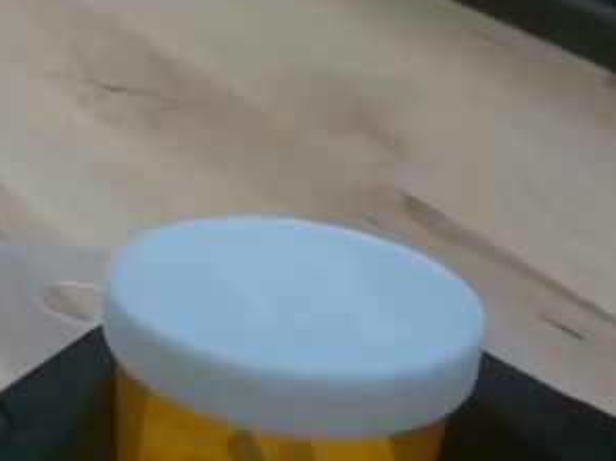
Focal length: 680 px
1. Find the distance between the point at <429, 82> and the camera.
The point at <429, 82> sits about 26.7 cm away.
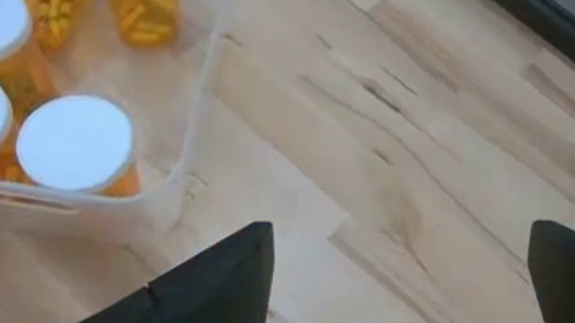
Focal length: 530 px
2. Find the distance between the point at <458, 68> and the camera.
The point at <458, 68> sits about 37.1 cm away.
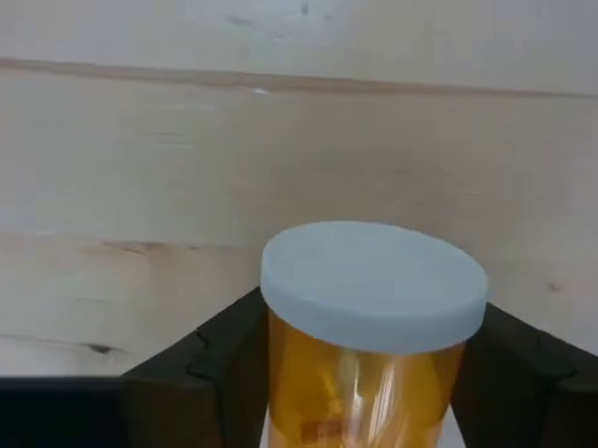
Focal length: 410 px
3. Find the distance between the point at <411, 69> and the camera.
The point at <411, 69> sits about 8.8 cm away.
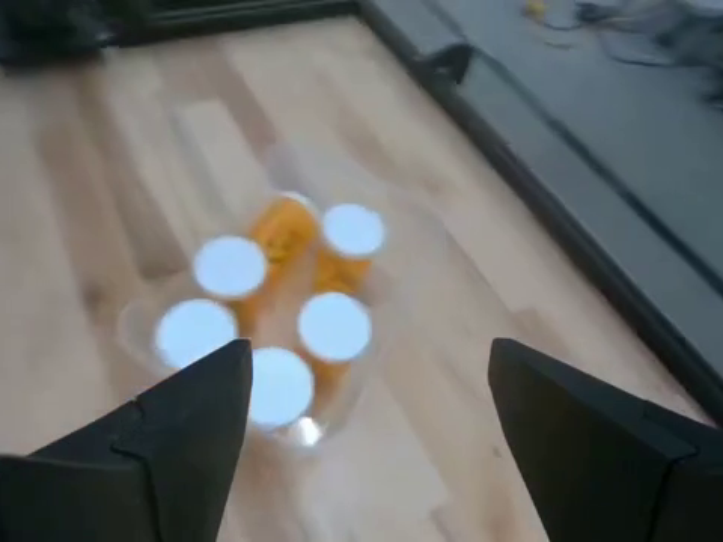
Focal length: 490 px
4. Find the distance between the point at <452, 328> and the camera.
The point at <452, 328> sits about 40.0 cm away.
